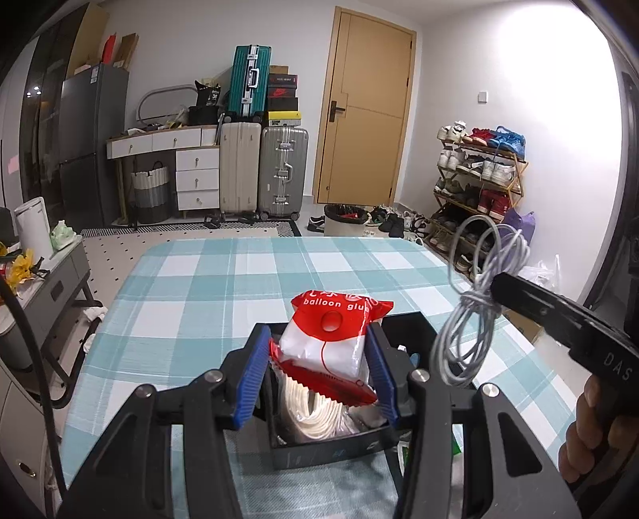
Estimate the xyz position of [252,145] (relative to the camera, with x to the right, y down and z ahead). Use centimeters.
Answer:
(-47.8, -87.5, 158.7)

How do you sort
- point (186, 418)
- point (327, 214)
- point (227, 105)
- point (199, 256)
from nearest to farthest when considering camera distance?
point (186, 418)
point (199, 256)
point (327, 214)
point (227, 105)

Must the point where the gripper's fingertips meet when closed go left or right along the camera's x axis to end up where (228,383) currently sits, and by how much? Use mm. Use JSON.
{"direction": "left", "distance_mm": 30}

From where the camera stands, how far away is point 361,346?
11.0cm

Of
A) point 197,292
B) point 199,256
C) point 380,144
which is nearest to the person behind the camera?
point 197,292

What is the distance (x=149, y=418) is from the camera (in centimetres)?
4.9

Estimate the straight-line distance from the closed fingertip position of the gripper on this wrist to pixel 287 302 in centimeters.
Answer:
24.3

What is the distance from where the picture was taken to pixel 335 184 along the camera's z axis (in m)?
2.41

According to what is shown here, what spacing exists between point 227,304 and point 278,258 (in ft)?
0.56

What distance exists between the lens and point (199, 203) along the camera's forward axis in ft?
5.62

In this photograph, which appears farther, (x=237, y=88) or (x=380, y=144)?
(x=380, y=144)

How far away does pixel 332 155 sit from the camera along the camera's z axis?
224.0 centimetres

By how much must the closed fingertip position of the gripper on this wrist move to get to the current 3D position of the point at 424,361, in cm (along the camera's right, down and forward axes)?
(11.7, 7.0, 10.5)

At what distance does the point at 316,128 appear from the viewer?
205.4 centimetres

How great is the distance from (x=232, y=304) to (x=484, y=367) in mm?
388

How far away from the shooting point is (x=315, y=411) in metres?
0.17

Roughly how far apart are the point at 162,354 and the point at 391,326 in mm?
272

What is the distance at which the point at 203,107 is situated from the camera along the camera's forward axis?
4.519 feet

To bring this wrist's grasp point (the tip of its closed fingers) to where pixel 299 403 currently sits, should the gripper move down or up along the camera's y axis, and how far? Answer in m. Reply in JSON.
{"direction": "down", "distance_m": 0.074}

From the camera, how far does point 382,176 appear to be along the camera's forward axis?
8.098 ft

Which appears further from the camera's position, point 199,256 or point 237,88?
point 237,88

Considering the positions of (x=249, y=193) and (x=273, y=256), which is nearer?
(x=273, y=256)

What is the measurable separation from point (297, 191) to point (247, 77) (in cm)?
99.3

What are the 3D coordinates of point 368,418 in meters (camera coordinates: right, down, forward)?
(0.047, 0.141, 0.190)

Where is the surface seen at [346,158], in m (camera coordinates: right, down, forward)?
(0.280, -1.070, 2.285)

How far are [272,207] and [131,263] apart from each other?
3.686ft

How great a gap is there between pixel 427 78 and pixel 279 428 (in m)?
2.87
